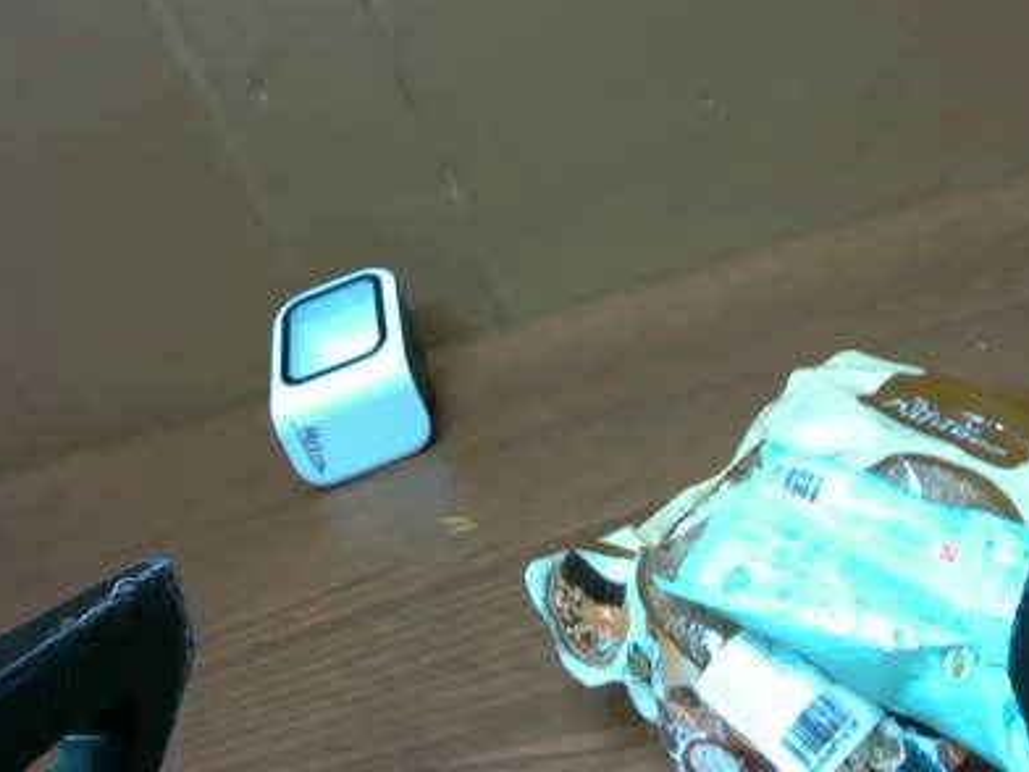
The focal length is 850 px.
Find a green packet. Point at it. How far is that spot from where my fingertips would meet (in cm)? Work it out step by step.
Where the fingertips would meet: pixel (594, 608), depth ≈ 9.5 cm
Green packet: pixel (875, 576), depth ≈ 27.5 cm
Forward = object depth − fingertip depth = 27.5 − 9.5 = 18.0 cm
Right of the fingertips ≈ 9.1 cm
Down from the fingertips ≈ 5.6 cm
Straight-line distance = √(forward² + right² + down²) = √(18.0² + 9.1² + 5.6²) = 20.9 cm
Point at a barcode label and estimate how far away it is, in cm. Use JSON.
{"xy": [822, 728], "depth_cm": 25.8}
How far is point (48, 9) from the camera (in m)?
0.581
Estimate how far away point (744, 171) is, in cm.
59.9
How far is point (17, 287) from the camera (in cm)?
68.0
